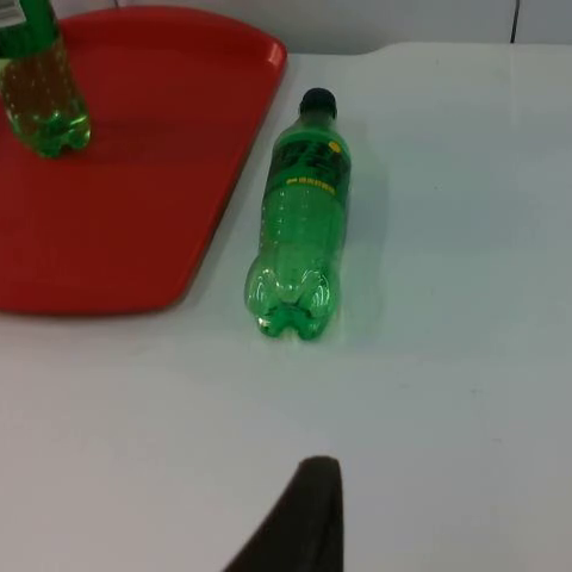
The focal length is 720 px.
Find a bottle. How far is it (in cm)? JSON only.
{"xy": [292, 283], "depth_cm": 46.2}
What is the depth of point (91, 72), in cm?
69.5
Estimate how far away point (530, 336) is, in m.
0.49
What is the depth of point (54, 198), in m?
0.58
